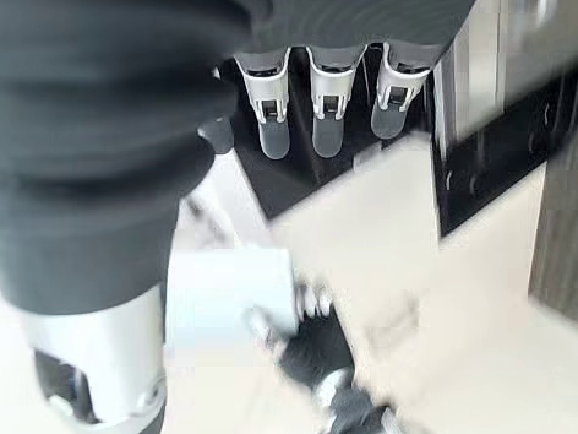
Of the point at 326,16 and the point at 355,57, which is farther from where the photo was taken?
the point at 355,57

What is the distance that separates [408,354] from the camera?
41.78 inches

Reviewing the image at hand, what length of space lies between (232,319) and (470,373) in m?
1.03

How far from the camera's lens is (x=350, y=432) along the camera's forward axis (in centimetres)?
31.1

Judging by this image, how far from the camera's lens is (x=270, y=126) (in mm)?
188

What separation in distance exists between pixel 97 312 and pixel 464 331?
50.92 inches

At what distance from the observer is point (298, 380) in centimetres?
33.7

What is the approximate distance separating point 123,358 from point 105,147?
0.172 feet

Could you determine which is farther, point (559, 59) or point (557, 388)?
point (557, 388)

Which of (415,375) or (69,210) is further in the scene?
(415,375)

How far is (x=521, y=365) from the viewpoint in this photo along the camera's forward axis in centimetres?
109.4

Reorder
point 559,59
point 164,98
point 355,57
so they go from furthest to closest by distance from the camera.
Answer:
point 559,59 > point 355,57 > point 164,98

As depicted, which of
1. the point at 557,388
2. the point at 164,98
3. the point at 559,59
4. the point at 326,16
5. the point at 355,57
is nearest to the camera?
the point at 164,98

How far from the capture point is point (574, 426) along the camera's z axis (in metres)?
0.97

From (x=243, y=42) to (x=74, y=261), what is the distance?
4.6 cm

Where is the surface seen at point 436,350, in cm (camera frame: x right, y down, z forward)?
(43.4, 39.1, 114.2)

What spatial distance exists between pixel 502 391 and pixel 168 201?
1264 millimetres

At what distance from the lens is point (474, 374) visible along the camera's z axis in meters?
1.11

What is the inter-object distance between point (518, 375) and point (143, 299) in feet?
4.18

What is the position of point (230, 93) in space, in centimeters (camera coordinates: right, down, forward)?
(-1.1, -2.3, 7.0)

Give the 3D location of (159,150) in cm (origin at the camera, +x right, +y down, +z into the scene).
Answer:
(-2.1, -1.1, 6.1)

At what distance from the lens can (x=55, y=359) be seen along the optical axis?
0.08m

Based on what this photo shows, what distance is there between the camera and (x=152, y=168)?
0.203 ft
